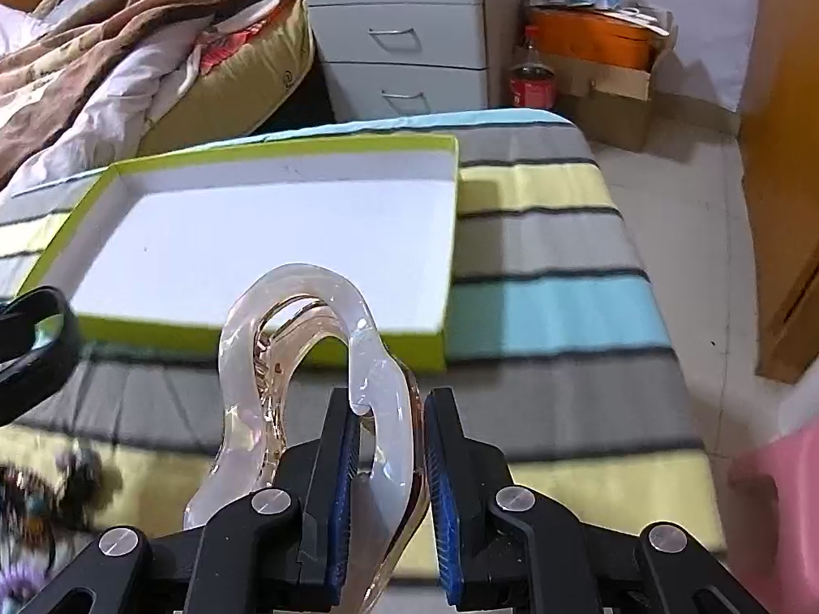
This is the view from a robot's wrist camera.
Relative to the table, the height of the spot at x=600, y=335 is 0.0 cm.
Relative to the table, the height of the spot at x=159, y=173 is 1.8 cm.
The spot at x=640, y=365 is 0.0 cm above the table.
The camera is 20.1 cm above the table.
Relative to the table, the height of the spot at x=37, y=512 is 1.6 cm.
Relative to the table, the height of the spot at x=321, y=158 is 1.9 cm.
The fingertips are 8.1 cm off the table.
